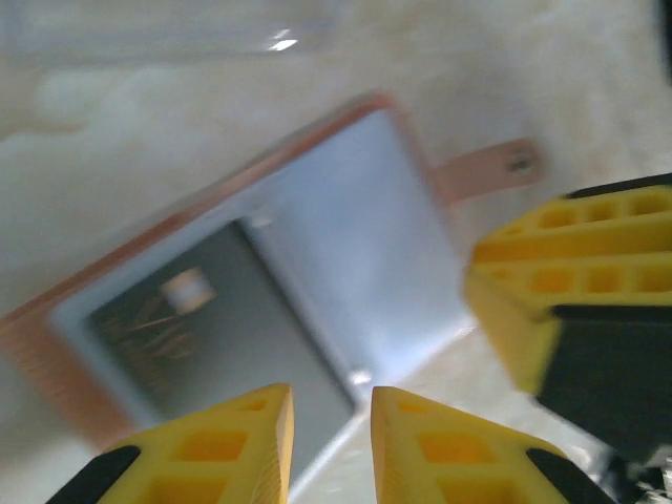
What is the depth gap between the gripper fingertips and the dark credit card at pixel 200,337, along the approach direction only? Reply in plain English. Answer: The gripper's remaining advance to be level with the dark credit card at pixel 200,337 is 0.034 m.
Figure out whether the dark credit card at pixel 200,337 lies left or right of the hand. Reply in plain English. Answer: To line up with the dark credit card at pixel 200,337, the gripper must shift left.
